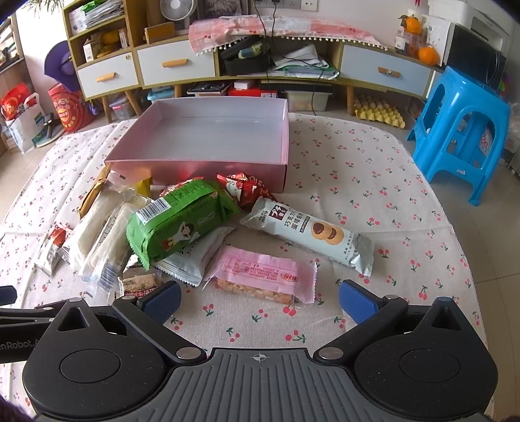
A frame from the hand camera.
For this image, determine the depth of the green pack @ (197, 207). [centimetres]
22.1 centimetres
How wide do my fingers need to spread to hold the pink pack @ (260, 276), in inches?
1.6 inches
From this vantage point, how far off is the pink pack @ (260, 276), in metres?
0.208 metres
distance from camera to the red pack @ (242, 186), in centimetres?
25.5 centimetres
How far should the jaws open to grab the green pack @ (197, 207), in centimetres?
5.2 centimetres
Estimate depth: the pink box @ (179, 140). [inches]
14.9 inches
